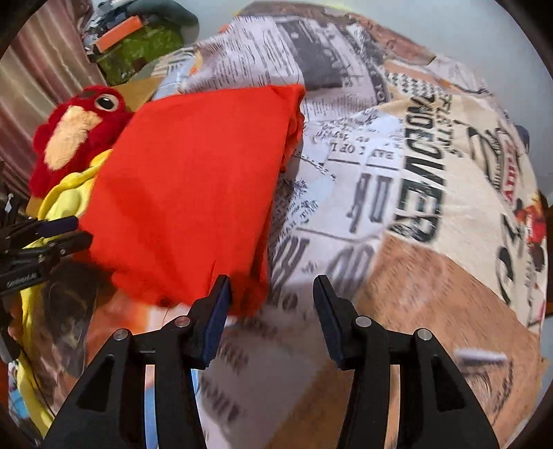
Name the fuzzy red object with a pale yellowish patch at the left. A plush toy
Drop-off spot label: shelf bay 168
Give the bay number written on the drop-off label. Bay 168
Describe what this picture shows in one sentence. Black gripper fingers reach over a bed with a patterned cover, where a folded red cloth lies near a fuzzy red plush toy.
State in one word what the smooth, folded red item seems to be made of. Fabric
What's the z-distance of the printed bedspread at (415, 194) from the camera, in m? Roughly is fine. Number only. 0.13
